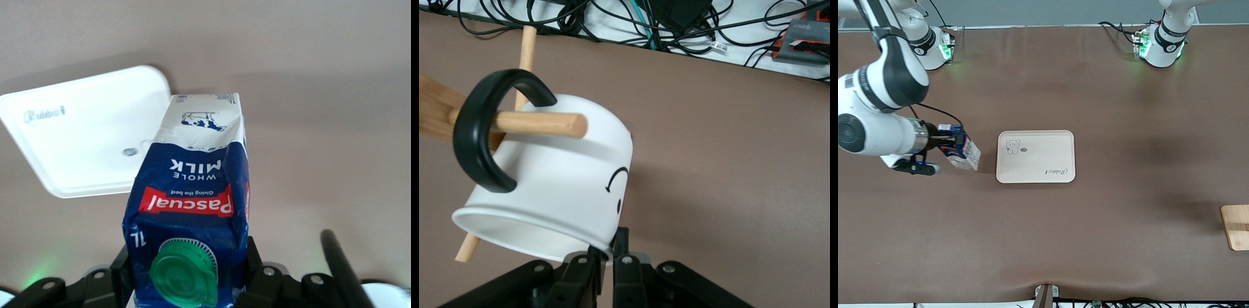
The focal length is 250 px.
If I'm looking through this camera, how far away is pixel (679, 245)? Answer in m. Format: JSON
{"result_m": 0.415}
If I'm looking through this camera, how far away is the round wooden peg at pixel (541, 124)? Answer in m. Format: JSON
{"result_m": 0.108}
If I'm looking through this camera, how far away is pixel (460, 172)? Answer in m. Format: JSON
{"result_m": 0.437}
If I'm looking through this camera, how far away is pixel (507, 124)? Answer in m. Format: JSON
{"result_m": 0.112}
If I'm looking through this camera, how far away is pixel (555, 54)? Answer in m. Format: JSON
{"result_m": 0.469}
